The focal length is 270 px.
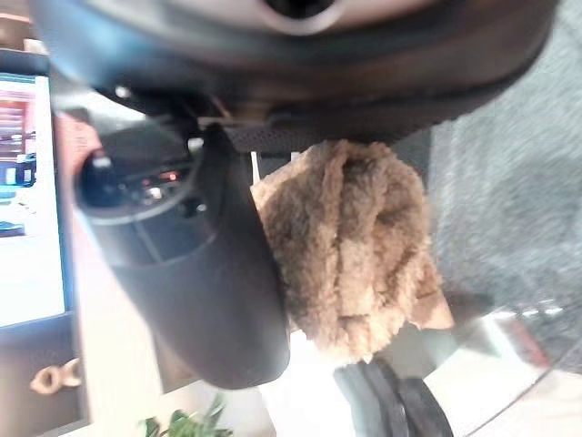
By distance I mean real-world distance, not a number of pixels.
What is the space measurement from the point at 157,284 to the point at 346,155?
58 millimetres

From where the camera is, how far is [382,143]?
76 mm

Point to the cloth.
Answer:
(350, 249)

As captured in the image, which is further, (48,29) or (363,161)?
(363,161)

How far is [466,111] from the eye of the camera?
6.1 centimetres

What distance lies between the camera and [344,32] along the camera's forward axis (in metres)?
0.04

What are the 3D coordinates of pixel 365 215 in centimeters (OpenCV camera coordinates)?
(2.2, -0.4, 8.0)

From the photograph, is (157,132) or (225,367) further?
(225,367)

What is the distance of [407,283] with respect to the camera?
87 mm

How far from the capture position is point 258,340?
0.267ft

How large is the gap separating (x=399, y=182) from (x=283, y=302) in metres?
0.05

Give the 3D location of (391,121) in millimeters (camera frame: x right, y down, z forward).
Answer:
(24, -25, 64)

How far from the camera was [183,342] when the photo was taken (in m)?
0.07

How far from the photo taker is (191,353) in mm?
77

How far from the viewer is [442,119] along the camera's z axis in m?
0.06

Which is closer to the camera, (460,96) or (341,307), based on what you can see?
(460,96)

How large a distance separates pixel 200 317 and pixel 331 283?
1.53 inches
